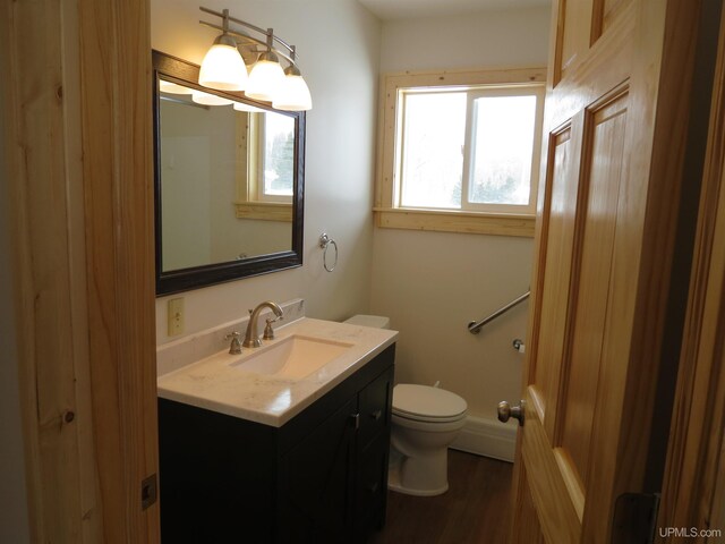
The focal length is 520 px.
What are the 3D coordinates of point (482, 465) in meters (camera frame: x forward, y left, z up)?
(2.96, -0.68, -1.10)

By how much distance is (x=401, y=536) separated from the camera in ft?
7.55

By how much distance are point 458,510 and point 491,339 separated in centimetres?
97

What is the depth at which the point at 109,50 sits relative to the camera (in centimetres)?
71

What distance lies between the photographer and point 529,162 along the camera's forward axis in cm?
292

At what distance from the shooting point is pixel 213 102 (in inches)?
71.8

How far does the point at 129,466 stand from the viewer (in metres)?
0.81

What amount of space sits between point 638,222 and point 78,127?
70 cm

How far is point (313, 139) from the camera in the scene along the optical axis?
244cm

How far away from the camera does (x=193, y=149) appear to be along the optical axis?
1.76m

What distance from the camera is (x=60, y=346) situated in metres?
0.72

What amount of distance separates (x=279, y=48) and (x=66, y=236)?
5.45ft

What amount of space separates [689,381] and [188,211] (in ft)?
5.20

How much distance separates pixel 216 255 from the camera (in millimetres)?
1903

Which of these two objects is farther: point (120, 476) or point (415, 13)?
point (415, 13)

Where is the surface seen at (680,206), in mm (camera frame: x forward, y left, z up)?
(542, -330, 68)

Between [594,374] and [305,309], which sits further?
[305,309]

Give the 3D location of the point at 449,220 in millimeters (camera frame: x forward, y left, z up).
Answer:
(3061, -509, 303)

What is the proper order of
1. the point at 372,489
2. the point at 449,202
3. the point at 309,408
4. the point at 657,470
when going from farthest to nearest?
the point at 449,202, the point at 372,489, the point at 309,408, the point at 657,470

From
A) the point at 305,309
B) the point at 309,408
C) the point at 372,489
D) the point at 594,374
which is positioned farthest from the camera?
the point at 305,309

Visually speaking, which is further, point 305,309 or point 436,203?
point 436,203

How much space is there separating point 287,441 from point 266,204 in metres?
1.06

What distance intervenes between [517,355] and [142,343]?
256 centimetres
